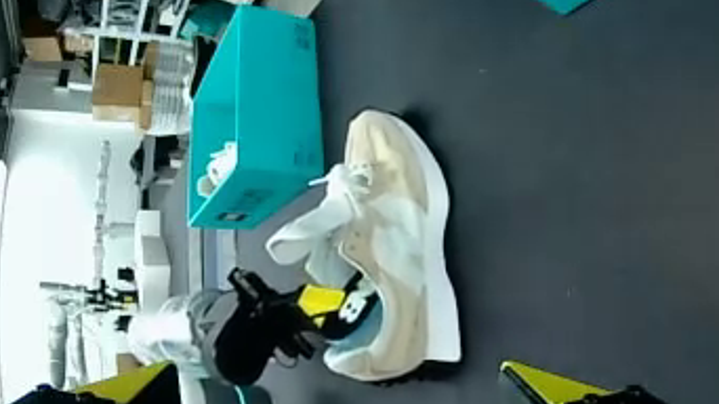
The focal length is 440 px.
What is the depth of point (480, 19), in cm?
39.7
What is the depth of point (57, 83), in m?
4.403
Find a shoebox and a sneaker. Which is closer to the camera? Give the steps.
Shoebox: pixel (257, 99), depth: about 63.5 cm
Sneaker: pixel (379, 221), depth: about 40.4 cm
Depths: 40.4 < 63.5
Closer: sneaker
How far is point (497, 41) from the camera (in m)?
0.379
